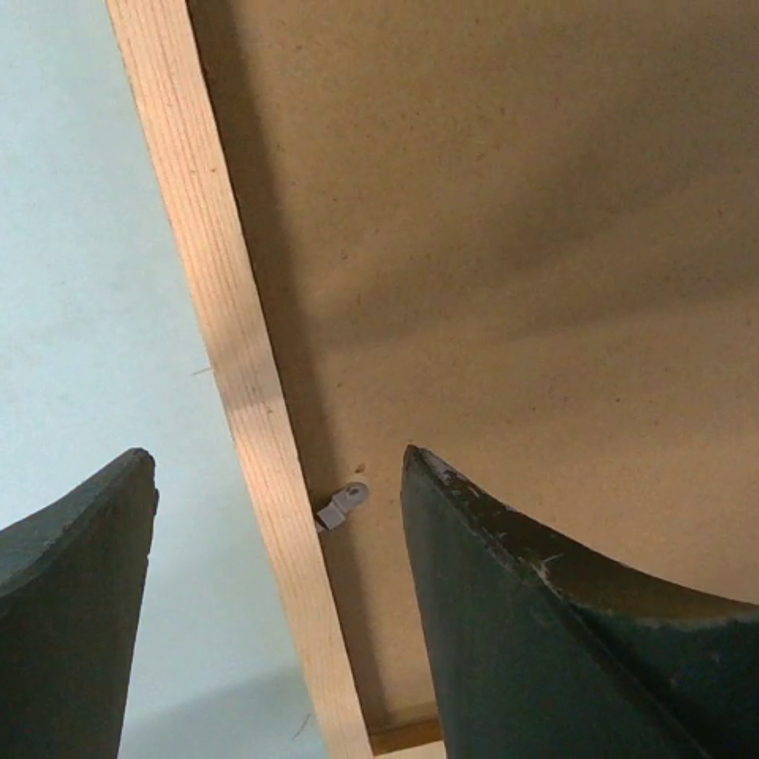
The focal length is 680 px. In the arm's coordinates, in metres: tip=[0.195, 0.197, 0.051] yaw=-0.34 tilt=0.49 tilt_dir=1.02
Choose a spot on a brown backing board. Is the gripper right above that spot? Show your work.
Brown backing board: at (592, 201)
Spot straight below the gripper: (267, 416)
Error right in the image ≈ 0.080 m
Error up in the image ≈ 0.050 m
Image right, in the arm's axes = (cos(yaw), sin(yaw)) = (cos(-0.34), sin(-0.34)) = (0.943, -0.333)
Image up, in the arm's axes = (-sin(yaw), cos(yaw)) = (0.333, 0.943)
Move = error right × image right + error up × image up = 0.080 × (0.943, -0.333) + 0.050 × (0.333, 0.943) = (0.092, 0.021) m
Goal = tip + move = (0.195, 0.197) + (0.092, 0.021) = (0.287, 0.218) m
Distance to move = √(0.092² + 0.021²) = 0.094 m
Lined up (within 0.02 m)? 0.094 ≥ 0.02, so no
